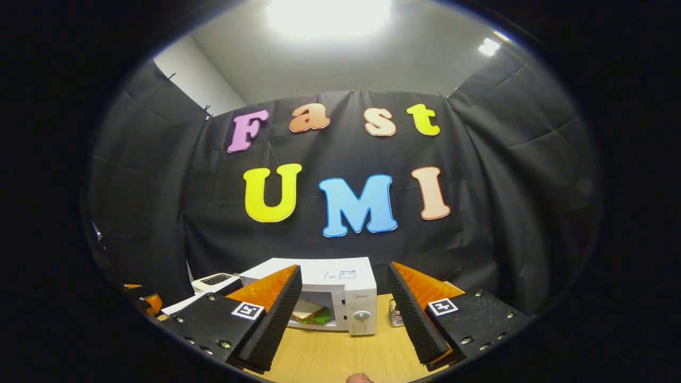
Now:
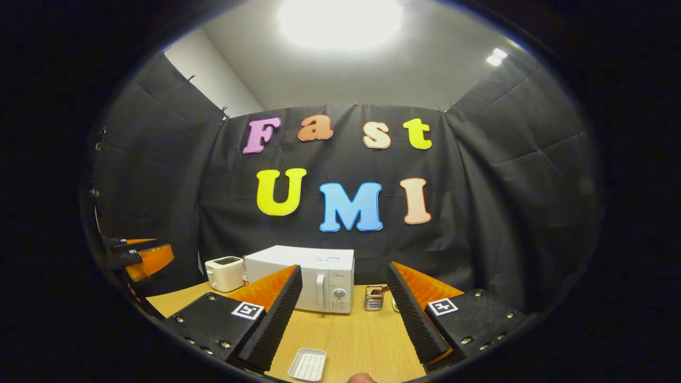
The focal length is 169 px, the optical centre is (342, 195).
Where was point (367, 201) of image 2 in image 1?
[377, 197]
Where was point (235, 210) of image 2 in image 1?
[223, 218]
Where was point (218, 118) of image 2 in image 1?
[201, 118]
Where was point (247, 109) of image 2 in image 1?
[232, 107]
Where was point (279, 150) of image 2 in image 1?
[267, 145]
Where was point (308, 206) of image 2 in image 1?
[307, 207]
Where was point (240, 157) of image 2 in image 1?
[224, 157]
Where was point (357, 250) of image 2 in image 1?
[371, 256]
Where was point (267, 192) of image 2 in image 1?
[257, 194]
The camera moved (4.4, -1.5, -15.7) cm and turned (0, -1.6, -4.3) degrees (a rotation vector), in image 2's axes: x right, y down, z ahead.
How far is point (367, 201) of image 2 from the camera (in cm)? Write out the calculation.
In image 1: (377, 197)
Lens distortion: small
Corrected for the turn = (377, 197) rotated by (0, 1.6, 4.3) degrees = (382, 200)
Parallax in x = 382 - 367 = 15 px
Pixels from centre = 382 - 342 = 40 px
Depth = (focal length * move right - pixels from centre * move ahead) / parallax = (169 * 4.4 - 40 * (-15.7)) / 15 = (743.6 - (-628)) / 15 = 1371.6 / 15 = 91.4 cm
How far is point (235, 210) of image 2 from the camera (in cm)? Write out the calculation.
In image 1: (223, 218)
Lens distortion: too large to triangulate
Estimated depth ≈ 91.3 cm
